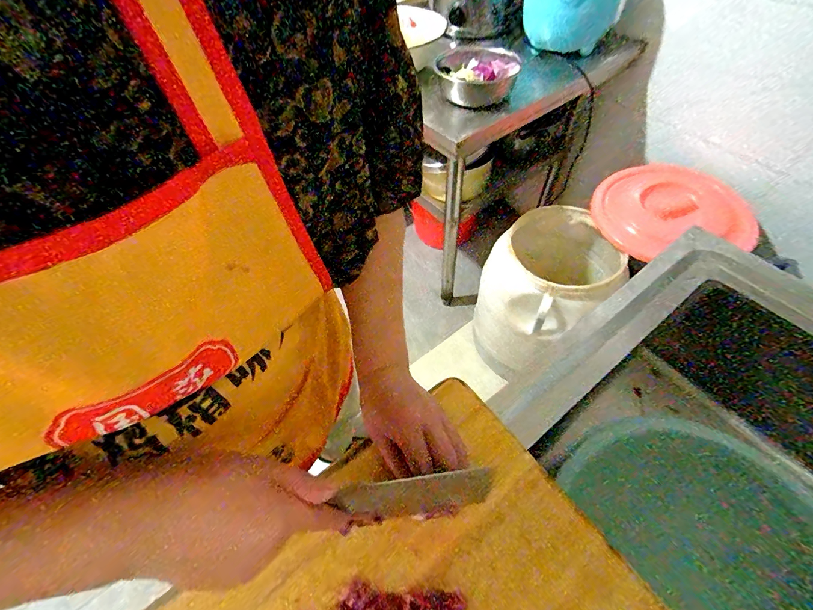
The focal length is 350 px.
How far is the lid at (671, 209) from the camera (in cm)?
95.1
